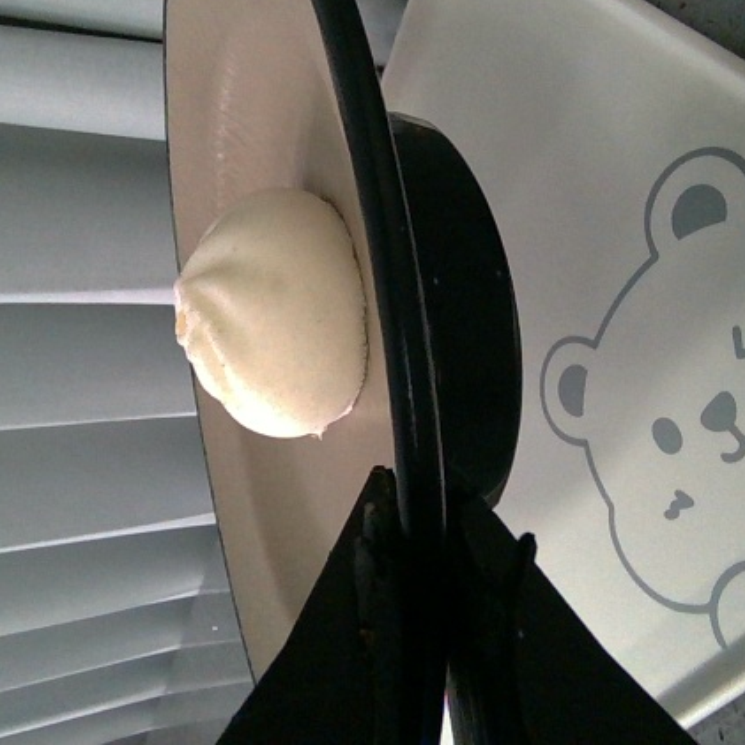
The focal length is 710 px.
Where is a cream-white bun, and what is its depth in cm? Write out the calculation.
Location: (269, 292)
Edges: (270, 190), (270, 436)
Apparent span = 436 − 190 = 246 px
Actual span ≈ 5.3 cm
Depth = focal length × actual span ÷ apparent span = 710 × 5.3 ÷ 246 = 15.3 cm
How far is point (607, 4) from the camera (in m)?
0.205
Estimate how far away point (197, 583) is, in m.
0.715
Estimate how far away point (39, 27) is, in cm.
30.2
